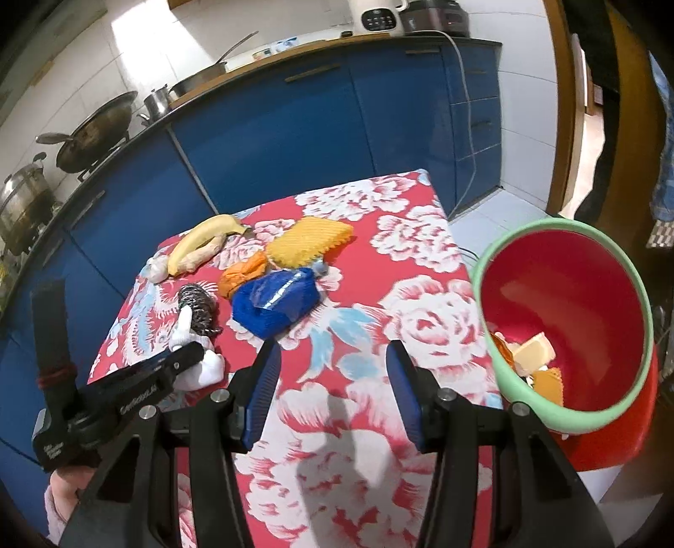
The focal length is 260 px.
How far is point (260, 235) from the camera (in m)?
0.36
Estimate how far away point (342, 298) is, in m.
0.24
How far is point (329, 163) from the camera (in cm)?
65.7
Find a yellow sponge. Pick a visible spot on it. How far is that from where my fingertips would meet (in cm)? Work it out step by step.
Where the fingertips would meet: pixel (337, 351), depth ≈ 12.9 cm
Yellow sponge: pixel (312, 236), depth ≈ 27.3 cm
Forward = object depth - fingertip depth = 27.3 - 12.9 = 14.4 cm
Right of the fingertips ≈ -2.5 cm
Down from the fingertips ≈ -8.2 cm
Total distance = √(forward² + right² + down²) = √(14.4² + (-2.5)² + (-8.2)²) = 16.8 cm
